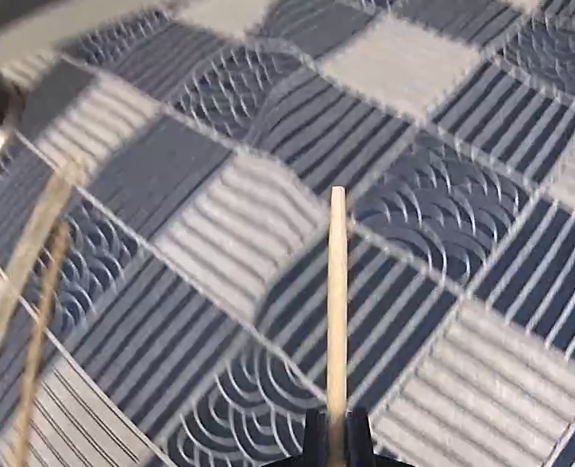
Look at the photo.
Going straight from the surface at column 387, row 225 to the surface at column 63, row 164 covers 215 millimeters.
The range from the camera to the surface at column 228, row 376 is 214 millimeters.
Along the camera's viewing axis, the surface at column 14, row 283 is 267 millimeters out.
